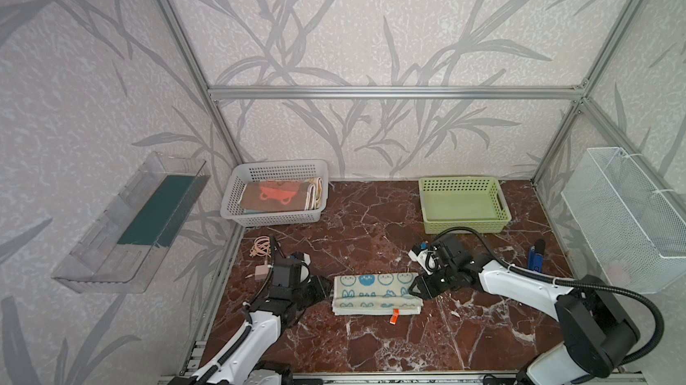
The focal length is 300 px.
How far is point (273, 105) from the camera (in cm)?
102.6
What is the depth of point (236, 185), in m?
1.13
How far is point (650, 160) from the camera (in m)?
0.77
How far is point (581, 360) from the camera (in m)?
0.47
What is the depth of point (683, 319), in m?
0.69
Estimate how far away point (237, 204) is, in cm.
110.3
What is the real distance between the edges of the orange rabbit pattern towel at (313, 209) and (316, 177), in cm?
12.3
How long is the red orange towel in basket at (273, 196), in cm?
24.6
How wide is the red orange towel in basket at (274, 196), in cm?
12.7
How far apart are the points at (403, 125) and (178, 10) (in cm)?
72.7
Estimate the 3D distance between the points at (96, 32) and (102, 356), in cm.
66.6
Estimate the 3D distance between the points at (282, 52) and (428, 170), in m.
0.69
